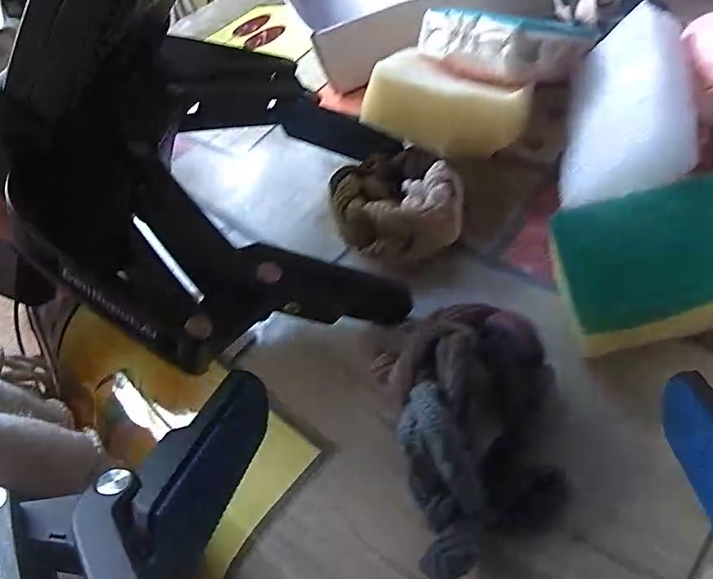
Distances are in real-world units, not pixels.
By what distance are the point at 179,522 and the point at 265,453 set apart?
0.075m

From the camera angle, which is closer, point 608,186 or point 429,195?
point 608,186

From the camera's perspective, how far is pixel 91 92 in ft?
0.366

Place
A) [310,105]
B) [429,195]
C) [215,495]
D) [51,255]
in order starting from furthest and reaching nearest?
[310,105] → [429,195] → [51,255] → [215,495]

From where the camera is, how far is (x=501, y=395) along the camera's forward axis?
115 mm

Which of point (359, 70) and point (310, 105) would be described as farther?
point (359, 70)

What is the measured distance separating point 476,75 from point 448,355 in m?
0.116

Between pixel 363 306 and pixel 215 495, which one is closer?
pixel 215 495

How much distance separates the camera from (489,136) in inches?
6.82

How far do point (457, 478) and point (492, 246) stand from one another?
92 millimetres

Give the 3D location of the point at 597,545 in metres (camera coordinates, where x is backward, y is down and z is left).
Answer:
(-0.103, 0.066, -0.055)

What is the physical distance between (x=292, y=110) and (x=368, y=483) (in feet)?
0.459

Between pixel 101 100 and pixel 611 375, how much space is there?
168 millimetres

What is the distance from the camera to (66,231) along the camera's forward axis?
0.120 metres

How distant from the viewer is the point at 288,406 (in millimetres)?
160

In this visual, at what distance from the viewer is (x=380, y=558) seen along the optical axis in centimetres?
12.2

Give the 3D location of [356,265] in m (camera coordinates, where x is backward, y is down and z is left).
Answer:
(-0.189, -0.009, 0.000)

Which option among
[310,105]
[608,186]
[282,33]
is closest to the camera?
[608,186]

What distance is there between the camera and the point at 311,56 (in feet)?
1.047

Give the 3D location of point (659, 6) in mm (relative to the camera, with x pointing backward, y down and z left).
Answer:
(-177, -133, -137)

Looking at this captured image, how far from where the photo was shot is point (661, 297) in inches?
4.20

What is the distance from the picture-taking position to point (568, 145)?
163 millimetres

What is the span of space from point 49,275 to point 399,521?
11.2cm
